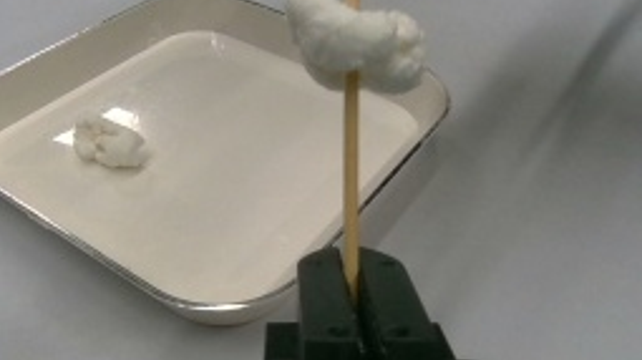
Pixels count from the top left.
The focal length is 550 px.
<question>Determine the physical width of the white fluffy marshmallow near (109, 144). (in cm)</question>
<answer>1.5 cm</answer>
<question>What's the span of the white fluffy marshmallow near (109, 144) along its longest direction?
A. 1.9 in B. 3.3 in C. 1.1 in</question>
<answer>C</answer>
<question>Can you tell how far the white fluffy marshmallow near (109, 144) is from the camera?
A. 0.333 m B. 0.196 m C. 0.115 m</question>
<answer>B</answer>
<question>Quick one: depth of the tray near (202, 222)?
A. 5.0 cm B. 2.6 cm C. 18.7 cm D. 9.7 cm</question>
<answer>C</answer>
